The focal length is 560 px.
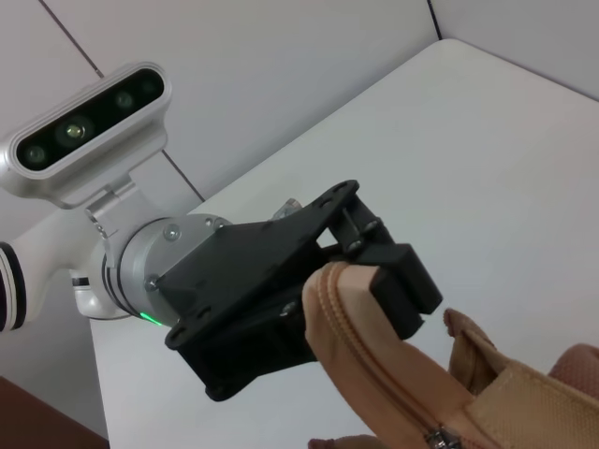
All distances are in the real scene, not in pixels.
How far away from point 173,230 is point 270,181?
46.9 centimetres

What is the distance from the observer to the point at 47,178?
261 mm

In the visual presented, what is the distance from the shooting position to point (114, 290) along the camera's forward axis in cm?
30.1

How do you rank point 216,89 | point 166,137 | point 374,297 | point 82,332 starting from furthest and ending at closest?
point 82,332
point 216,89
point 166,137
point 374,297

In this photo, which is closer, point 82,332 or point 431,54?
point 431,54

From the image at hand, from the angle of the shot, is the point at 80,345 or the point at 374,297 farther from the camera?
the point at 80,345

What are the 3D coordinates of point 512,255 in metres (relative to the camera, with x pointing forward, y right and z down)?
(0.496, 0.179, 0.027)

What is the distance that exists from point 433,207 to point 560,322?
6.97 inches

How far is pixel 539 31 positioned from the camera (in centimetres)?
59.9

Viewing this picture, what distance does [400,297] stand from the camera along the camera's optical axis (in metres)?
0.146

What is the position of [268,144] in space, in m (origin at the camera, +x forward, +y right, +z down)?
(0.803, -0.054, -0.115)

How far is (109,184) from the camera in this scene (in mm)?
294

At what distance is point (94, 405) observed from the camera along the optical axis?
953 mm

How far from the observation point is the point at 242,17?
698 millimetres

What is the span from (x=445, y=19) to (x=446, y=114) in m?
0.172

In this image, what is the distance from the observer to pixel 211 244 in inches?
10.06

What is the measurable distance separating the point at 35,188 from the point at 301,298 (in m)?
0.167
